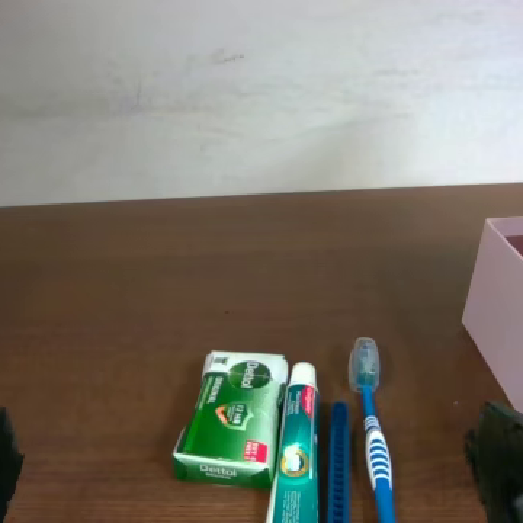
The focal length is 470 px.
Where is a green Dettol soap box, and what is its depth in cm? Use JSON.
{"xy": [225, 445], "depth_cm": 26.4}
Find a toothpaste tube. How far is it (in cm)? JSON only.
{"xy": [294, 499], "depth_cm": 24.8}
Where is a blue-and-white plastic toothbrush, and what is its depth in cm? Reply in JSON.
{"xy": [365, 356], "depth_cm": 32.5}
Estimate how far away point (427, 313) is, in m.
0.401
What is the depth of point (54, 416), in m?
0.327
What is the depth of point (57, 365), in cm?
37.0
